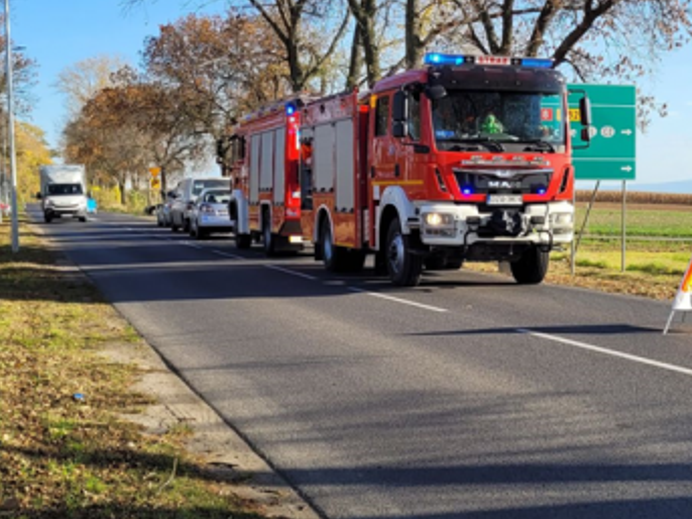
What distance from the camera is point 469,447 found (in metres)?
6.52

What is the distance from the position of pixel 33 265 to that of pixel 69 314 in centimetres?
977

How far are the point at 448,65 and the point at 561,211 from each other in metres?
2.83

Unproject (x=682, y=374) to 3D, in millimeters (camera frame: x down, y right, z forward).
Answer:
(943, 2768, 8642)

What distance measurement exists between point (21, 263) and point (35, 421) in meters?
17.7

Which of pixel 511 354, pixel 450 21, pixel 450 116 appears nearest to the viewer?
pixel 511 354

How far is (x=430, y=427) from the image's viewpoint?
713cm

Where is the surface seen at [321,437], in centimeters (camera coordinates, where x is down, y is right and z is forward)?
(115, -15, 704)

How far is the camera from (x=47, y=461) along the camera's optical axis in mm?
5819

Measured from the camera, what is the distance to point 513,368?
921 cm

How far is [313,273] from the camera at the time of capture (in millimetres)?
21016

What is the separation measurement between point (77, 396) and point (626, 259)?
20455mm

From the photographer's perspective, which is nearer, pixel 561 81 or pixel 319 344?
pixel 319 344

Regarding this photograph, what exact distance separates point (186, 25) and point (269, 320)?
151ft

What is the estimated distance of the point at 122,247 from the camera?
32388mm

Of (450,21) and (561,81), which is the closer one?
(561,81)

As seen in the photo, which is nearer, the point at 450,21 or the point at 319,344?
the point at 319,344

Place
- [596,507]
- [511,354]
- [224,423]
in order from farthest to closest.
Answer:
[511,354]
[224,423]
[596,507]

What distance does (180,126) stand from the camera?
186 ft

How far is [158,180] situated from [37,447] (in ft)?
225

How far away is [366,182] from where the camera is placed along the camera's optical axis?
61.6ft

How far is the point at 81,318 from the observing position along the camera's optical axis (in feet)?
44.6

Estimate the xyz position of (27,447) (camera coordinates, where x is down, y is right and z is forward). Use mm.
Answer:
(1022, -1713, 6098)
